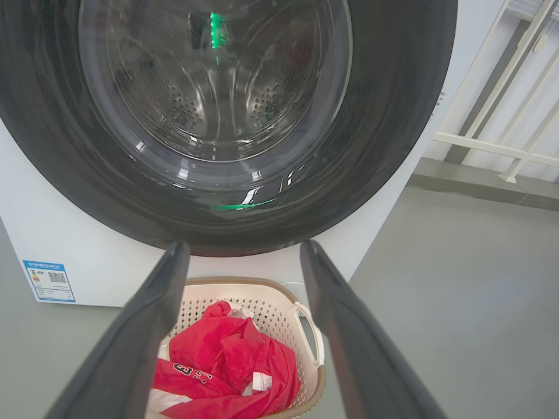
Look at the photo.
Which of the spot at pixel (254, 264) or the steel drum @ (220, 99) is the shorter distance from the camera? The steel drum @ (220, 99).
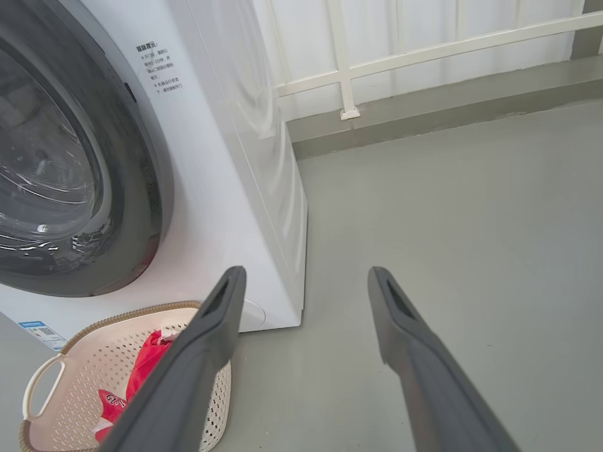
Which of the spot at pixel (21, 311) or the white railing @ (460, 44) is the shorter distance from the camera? The spot at pixel (21, 311).
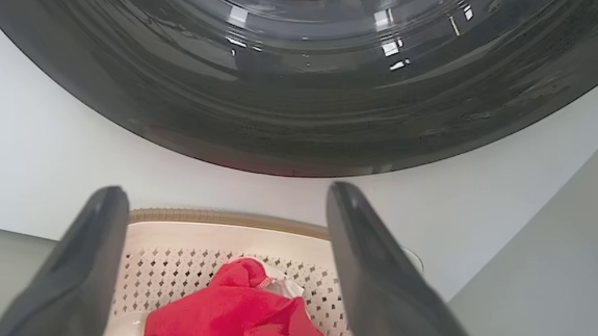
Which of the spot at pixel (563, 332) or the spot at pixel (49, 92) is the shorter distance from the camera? The spot at pixel (49, 92).
